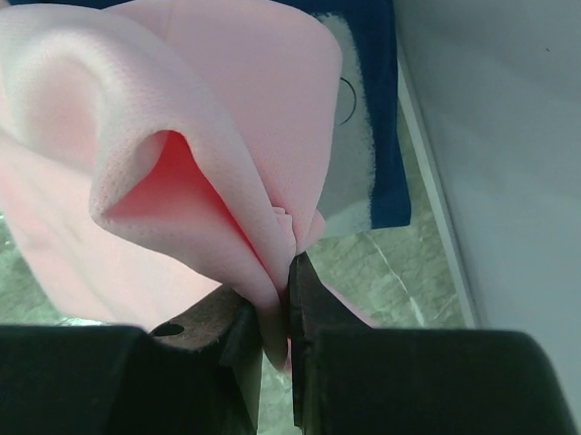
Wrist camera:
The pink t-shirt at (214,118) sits 4.1 inches from the camera.
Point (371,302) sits 13.2 inches from the camera.
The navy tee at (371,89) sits 9.9 inches from the camera.
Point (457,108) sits 10.8 inches from the camera.
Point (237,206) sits 4.3 inches from the camera.
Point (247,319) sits 3.2 inches from the camera.
